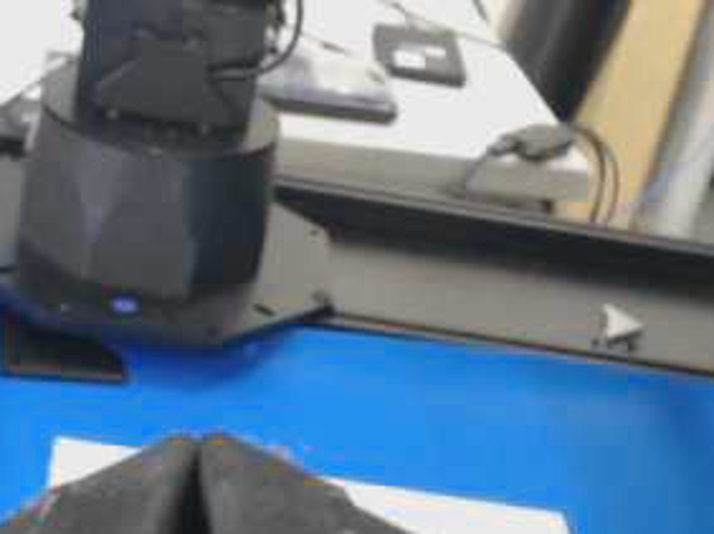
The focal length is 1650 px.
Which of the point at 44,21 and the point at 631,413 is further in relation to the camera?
the point at 44,21

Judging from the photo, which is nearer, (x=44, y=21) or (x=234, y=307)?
(x=234, y=307)

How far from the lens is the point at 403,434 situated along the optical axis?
2.340 feet

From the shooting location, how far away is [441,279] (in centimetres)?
86.2

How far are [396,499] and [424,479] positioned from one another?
0.024 metres

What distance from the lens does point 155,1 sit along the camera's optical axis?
64.5cm

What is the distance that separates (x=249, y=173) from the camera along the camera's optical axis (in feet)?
2.319

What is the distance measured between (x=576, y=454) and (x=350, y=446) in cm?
10.4

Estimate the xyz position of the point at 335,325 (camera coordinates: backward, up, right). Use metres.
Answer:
(-0.784, -0.028, -0.010)

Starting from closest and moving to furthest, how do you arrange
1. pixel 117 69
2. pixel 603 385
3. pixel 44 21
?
pixel 117 69
pixel 603 385
pixel 44 21

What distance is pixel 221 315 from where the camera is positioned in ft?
2.375

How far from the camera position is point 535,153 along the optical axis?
3.495ft

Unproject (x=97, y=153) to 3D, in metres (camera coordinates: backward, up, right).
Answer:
(-0.679, 0.047, -0.107)

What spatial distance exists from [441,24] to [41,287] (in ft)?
2.107

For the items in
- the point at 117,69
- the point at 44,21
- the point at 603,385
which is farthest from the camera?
the point at 44,21

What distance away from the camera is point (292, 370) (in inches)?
29.23

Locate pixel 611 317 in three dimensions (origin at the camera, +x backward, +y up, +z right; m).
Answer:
(-0.849, -0.026, 0.128)

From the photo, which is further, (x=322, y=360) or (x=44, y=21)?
(x=44, y=21)

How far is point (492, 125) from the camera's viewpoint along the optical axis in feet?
3.654

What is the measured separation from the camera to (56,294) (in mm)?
700

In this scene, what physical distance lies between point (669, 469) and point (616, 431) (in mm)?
32

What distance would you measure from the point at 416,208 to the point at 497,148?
0.178 metres

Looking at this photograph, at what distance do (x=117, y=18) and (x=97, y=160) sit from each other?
0.063 metres
